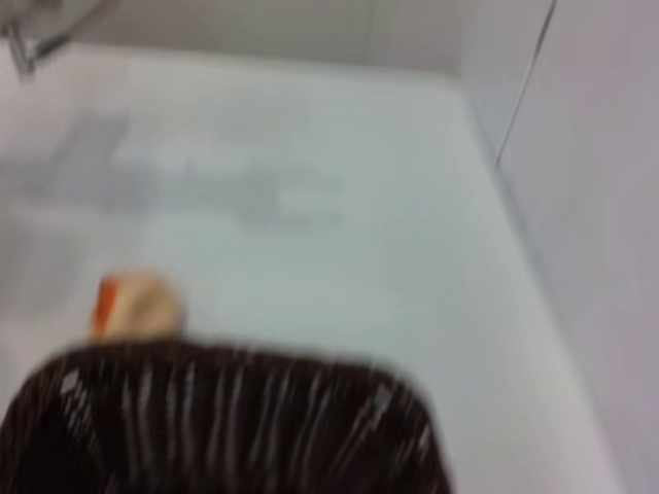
0.3 metres — is the spot at pixel (36, 340) closer than that to the camera? Write 1 for yes and 0 for no. 0
Measure how far the spot at pixel (465, 408) and the spot at pixel (383, 263) are from each other. (Unit: meters) 0.143
Depth to the spot at pixel (153, 307), please. (Unit: meters) 0.424
What depth would a depth sensor at the camera report for the spot at pixel (131, 243) in meters? 0.511
